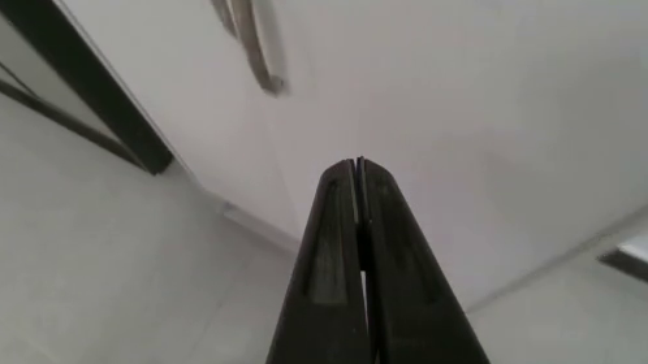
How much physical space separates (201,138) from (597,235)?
0.520 meters

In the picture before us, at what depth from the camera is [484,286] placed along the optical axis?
566 mm

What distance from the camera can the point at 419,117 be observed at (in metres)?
0.342

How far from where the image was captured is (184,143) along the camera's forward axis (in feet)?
2.309

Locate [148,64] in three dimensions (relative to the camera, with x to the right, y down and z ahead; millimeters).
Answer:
(-210, -142, 516)

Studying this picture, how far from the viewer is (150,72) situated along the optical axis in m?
0.532

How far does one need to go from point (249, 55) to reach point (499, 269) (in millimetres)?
370

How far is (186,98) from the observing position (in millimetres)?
544

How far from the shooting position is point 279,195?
0.689 metres

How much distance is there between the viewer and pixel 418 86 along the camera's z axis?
12.35 inches

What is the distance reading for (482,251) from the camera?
0.482 meters

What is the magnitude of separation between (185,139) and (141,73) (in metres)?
0.152

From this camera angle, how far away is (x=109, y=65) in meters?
0.584

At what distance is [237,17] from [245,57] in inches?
2.77

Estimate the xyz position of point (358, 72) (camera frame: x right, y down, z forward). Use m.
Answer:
(0.027, -0.085, 0.332)

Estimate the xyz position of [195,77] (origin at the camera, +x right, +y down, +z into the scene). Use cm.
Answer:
(-14.4, -11.7, 48.2)
